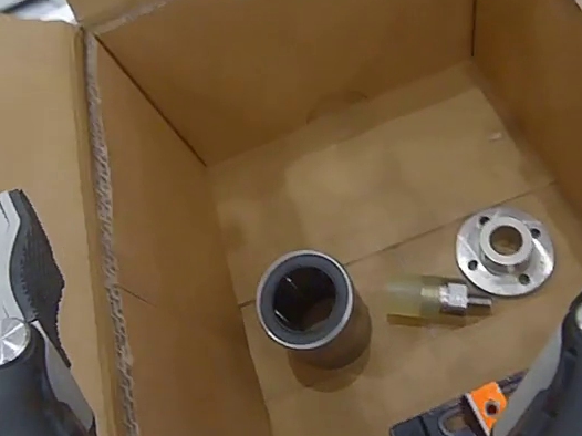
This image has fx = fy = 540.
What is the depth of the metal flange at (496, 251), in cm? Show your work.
True size ~ 5.6 cm
Edge pixels: (456, 251), (552, 251)
Size in the image = 552 - 456 = 96 px
Distance from the camera = focal length * true size / size in the image = 540 * 5.6 / 96 = 31.5 cm
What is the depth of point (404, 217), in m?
0.355
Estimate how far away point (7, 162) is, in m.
0.225
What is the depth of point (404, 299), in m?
0.321
